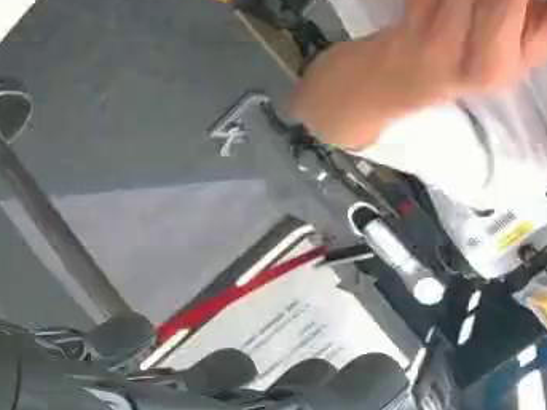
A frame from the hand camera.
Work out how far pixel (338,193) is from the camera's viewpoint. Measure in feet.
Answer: ~6.8 feet.
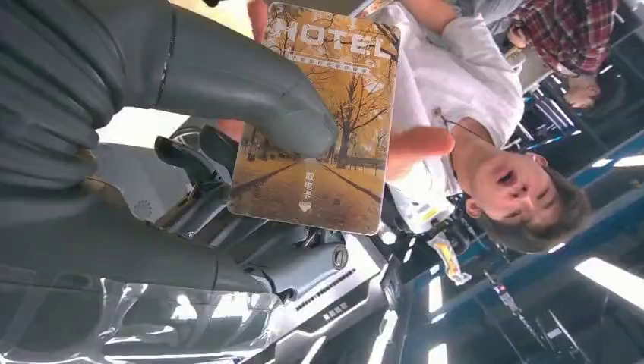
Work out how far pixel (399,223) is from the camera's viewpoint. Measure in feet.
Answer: ~6.8 feet.
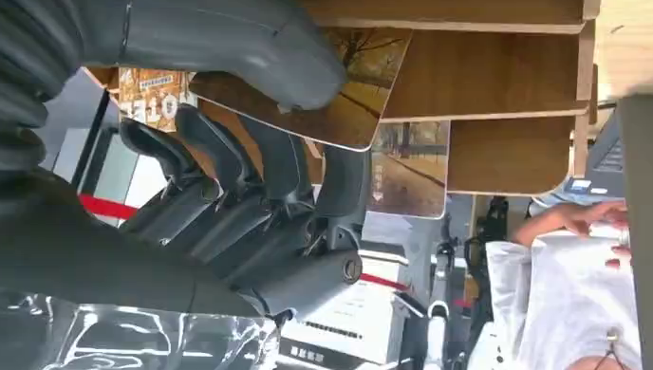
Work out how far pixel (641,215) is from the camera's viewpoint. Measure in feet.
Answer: ~0.9 feet.
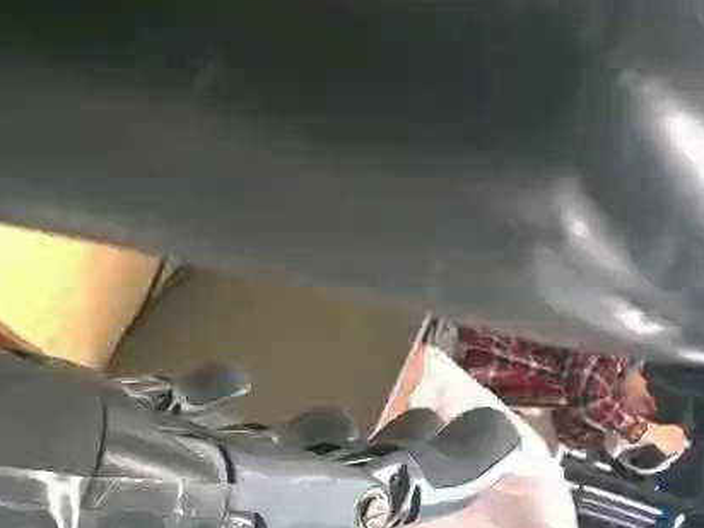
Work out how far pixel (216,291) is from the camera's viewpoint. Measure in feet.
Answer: ~1.9 feet.
